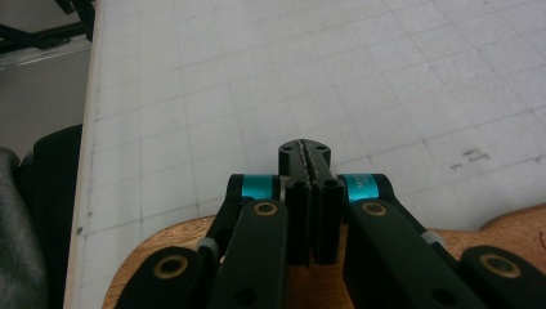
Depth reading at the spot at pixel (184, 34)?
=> approximately 17 cm
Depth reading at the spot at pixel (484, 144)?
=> approximately 11 cm
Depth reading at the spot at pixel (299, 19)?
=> approximately 16 cm
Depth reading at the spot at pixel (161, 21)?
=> approximately 18 cm
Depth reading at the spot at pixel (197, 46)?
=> approximately 16 cm
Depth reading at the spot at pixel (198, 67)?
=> approximately 15 cm
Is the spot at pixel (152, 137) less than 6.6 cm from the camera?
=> no
